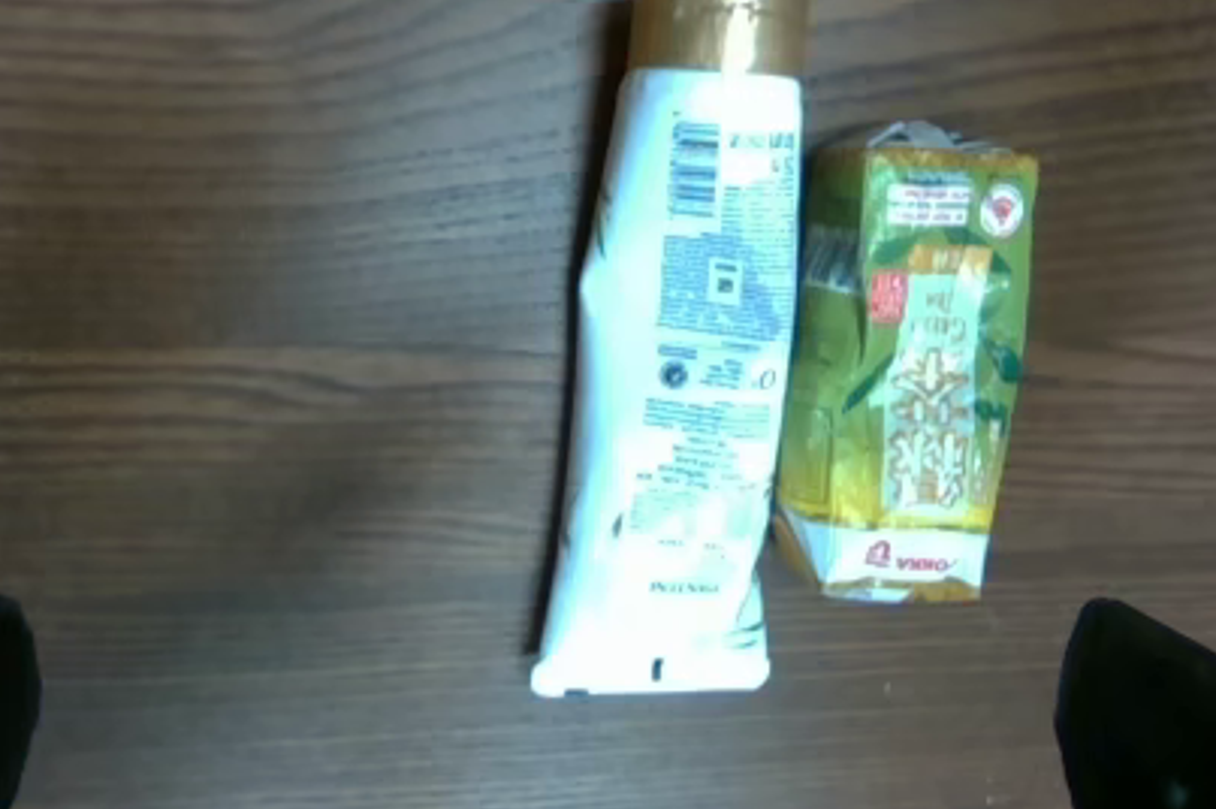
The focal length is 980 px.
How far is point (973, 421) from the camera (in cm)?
27.1
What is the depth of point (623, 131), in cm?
27.0
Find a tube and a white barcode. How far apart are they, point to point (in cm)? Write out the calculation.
Tube: pixel (653, 632), depth ≈ 28.7 cm
White barcode: pixel (698, 137), depth ≈ 25.7 cm
Gap across the image ≈ 14.0 cm
Depth gap = 28.7 - 25.7 = 3.0 cm
Distance = √(gap across the image² + depth gap²) = √(14.0² + 3.0²) = 14.3 cm
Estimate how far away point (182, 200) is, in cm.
27.5
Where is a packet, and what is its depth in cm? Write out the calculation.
Position in the image: (906, 369)
Edge pixels: (793, 351), (1022, 375)
Span in pixels = √((1022 - 793)² + (375 - 351)²) = 230 px
True span ≈ 6.3 cm
Distance from the camera = focal length · true span / span in pixels = 980 · 6.3 / 230 = 26.8 cm
